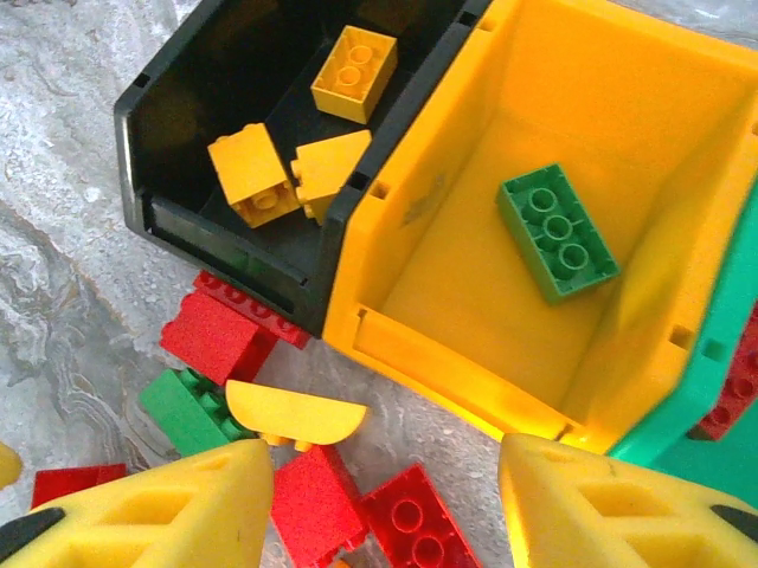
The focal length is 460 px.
In standard image coordinates, is the x value of the black rectangular plastic bin at pixel (241, 64) less than half the image width? Return JSON.
=> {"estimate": "yes"}
Scanning sideways across the image, starting from which edge, right or left, would the yellow-orange bin at pixel (641, 103) turn up later? Return JSON.
=> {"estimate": "left"}
In photo terms, if a rope tied to the black rectangular plastic bin at pixel (241, 64) is pulled rightwards, does the black rectangular plastic bin at pixel (241, 64) move toward the centre or away from the centre? Return JSON.
=> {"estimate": "toward the centre"}
To tow the yellow-orange bin at pixel (641, 103) closer to the centre of the photo, which side of it should the rope be tied to, right or left? Return JSON.
=> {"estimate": "left"}
